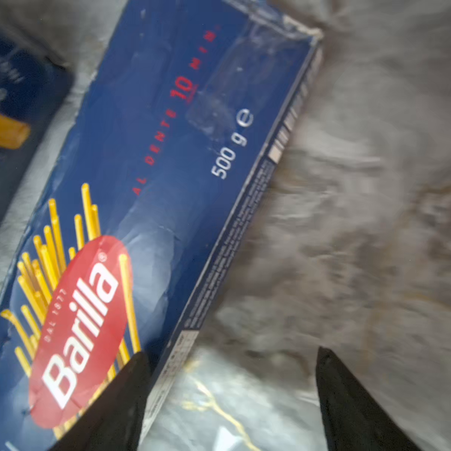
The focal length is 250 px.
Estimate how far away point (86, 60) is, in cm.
13.4
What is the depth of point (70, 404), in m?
0.11
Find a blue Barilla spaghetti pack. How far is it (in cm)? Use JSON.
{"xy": [178, 135], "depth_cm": 9.5}
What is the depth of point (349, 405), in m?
0.08
